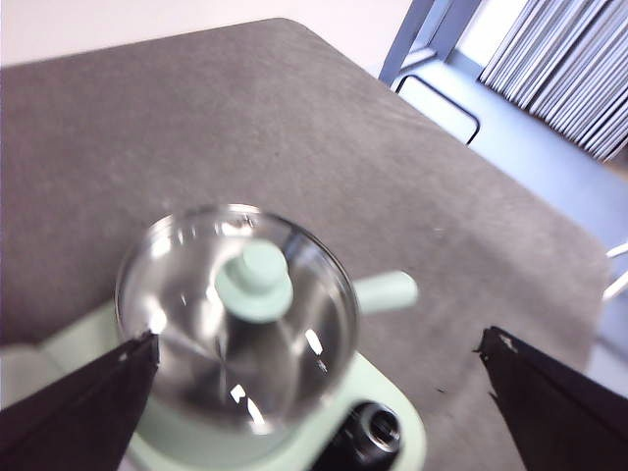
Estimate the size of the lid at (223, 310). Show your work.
Real size ~ 15.3 cm
Edges: (125, 261), (343, 370)
Size in pixels = sqrt((343 - 125)**2 + (370 - 261)**2) = 244 px
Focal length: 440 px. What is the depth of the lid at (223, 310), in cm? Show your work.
Distance from the camera = focal length * real size / size in pixels = 440 * 15.3 / 244 = 27.6 cm
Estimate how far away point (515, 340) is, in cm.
10.8
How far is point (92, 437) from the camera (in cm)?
9.4
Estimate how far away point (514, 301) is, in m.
0.604
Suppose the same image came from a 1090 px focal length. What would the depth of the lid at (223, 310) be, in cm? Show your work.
Distance from the camera = focal length * real size / size in pixels = 1090 * 15.3 / 244 = 68.3 cm
